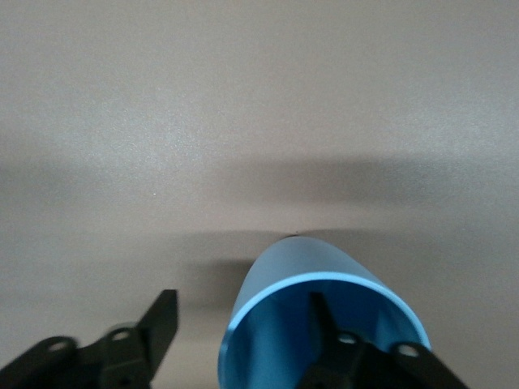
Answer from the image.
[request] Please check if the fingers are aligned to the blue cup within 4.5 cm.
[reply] Yes.
